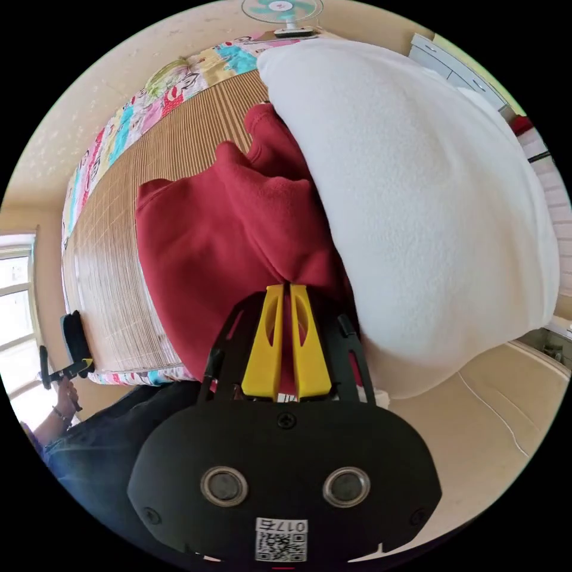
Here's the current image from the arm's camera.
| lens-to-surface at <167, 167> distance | 16.2 in |
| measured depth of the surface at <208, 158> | 15.4 in |
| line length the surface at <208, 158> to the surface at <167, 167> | 7.4 in |
